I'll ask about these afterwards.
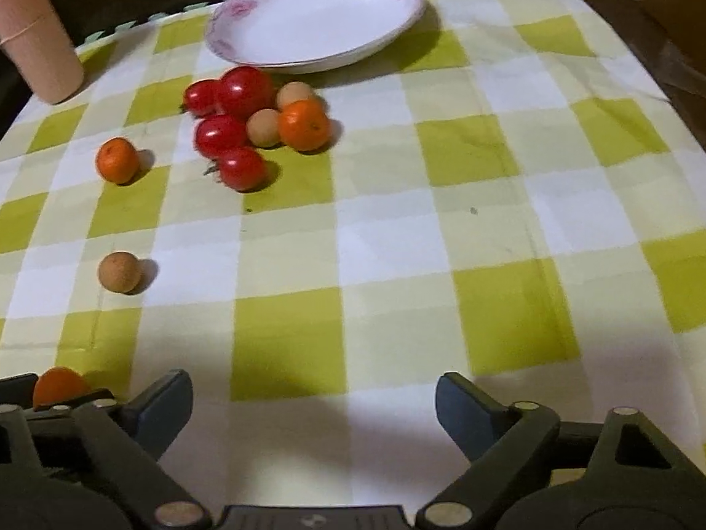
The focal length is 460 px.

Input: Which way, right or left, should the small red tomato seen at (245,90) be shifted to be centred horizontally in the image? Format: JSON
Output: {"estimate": "right"}
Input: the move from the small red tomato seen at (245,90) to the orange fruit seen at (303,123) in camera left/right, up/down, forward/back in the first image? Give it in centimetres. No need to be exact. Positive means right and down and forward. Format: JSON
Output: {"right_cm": 4, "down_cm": 3, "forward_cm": -2}
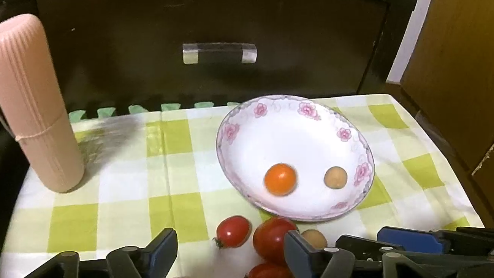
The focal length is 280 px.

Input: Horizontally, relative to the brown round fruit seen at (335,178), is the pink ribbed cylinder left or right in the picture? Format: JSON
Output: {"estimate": "left"}
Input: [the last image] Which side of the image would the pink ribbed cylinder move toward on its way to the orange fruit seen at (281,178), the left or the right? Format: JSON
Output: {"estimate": "right"}
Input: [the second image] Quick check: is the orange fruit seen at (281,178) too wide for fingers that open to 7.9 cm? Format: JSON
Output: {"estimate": false}
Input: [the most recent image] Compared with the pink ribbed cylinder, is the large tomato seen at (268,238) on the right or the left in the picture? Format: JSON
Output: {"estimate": "right"}
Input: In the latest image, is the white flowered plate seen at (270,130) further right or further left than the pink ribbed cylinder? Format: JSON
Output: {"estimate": "right"}
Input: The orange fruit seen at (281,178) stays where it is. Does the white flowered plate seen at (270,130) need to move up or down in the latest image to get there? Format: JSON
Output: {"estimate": "down"}
